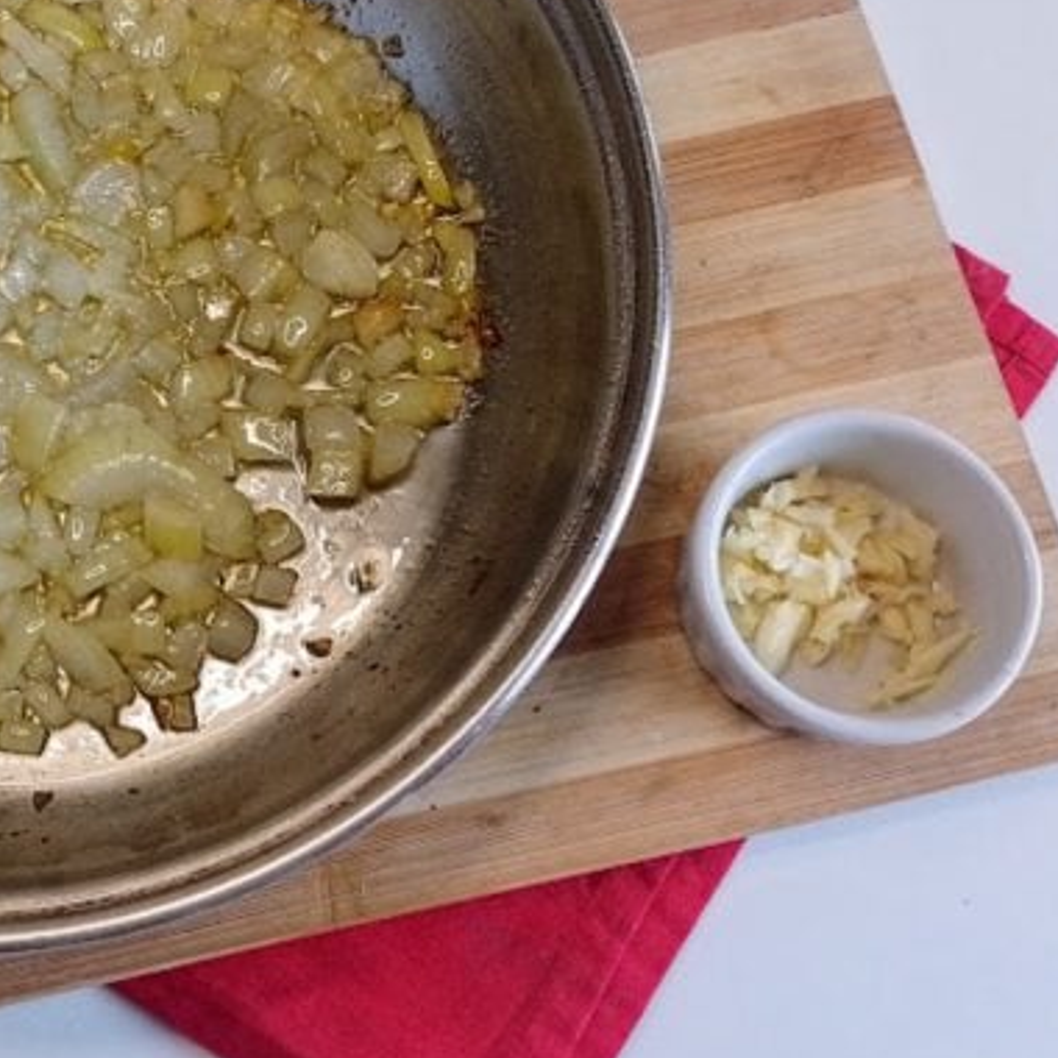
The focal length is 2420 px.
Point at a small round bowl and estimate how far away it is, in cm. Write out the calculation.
Pixel: (961, 566)
Edge pixels: (683, 605), (1037, 558)
Span in the image = √((1037 - 683)² + (605 - 558)²) = 357 px
True span ≈ 7.2 cm
Distance = focal length · true span / span in the image = 2420 · 7.2 / 357 = 48.8 cm
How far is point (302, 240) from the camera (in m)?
0.549
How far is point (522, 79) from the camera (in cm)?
53.1
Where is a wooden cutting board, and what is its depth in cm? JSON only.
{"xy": [627, 680], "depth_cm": 50.5}
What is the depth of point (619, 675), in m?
0.505
